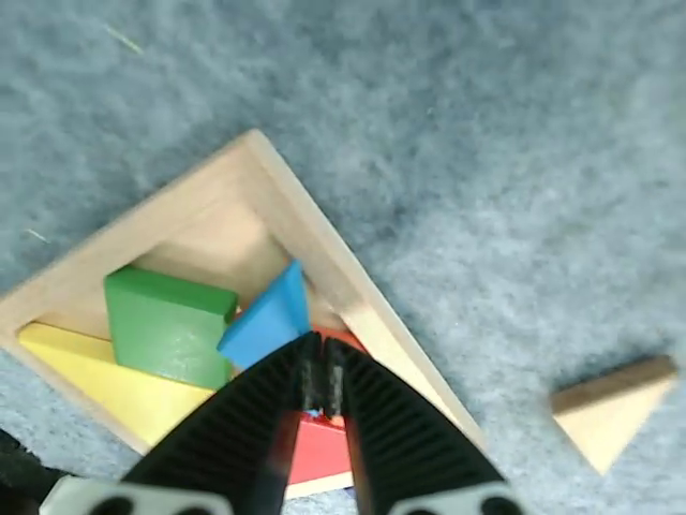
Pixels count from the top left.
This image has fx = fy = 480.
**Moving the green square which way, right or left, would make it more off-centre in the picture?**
Left.

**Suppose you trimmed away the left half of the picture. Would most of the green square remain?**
No.

